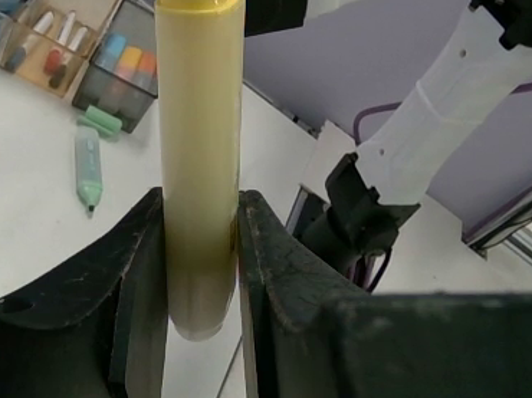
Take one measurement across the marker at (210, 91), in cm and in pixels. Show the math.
True size: about 1.5 cm
Opposite edges: (160, 91), (240, 91)
Size in the image = 240 - 160 = 80 px
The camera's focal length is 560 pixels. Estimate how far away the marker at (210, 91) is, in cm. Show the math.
Depth = focal length * true size / size in the image = 560 * 1.5 / 80 = 10.5 cm
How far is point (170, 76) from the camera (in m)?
0.10
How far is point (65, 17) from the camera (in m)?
0.69
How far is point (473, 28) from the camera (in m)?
0.43
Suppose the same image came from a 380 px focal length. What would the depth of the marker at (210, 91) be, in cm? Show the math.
Depth = focal length * true size / size in the image = 380 * 1.5 / 80 = 7.1 cm
